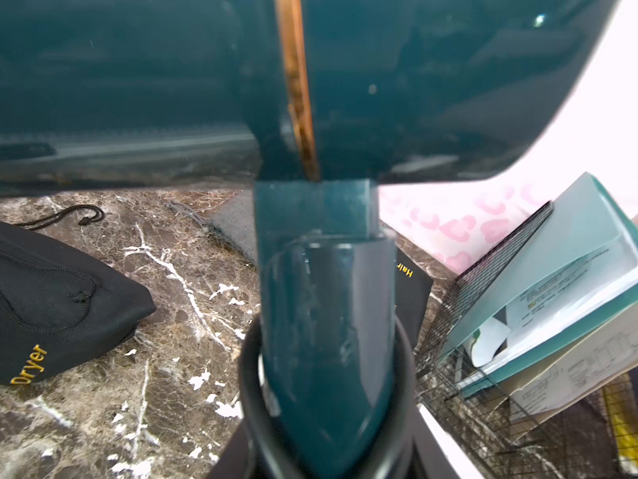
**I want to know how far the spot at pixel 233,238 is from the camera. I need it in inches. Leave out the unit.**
17.2

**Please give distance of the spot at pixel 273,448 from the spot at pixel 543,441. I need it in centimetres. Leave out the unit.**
61.6

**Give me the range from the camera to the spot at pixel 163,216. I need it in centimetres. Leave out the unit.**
44.1

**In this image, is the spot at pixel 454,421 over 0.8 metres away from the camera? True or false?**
False.

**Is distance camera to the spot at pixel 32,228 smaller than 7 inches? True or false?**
False.

